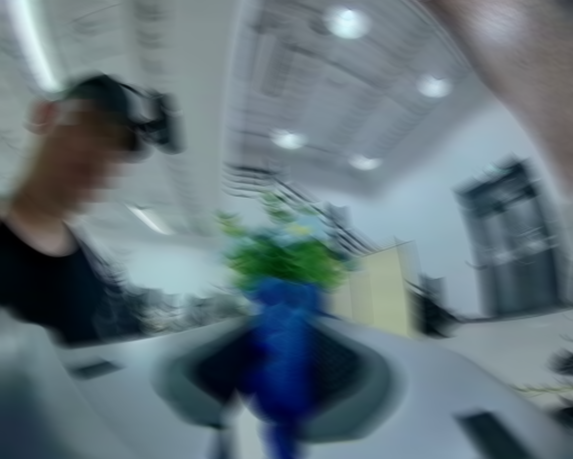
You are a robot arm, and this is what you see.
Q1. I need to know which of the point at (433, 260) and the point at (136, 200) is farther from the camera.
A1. point at (433, 260)

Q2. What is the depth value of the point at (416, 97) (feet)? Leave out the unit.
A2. 11.4

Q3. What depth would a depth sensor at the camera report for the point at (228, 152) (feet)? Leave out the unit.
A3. 5.1

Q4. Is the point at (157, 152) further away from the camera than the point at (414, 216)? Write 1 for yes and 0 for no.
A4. 0

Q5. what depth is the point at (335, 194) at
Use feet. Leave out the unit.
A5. 19.0

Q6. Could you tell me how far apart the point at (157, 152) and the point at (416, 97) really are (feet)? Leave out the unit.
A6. 20.5

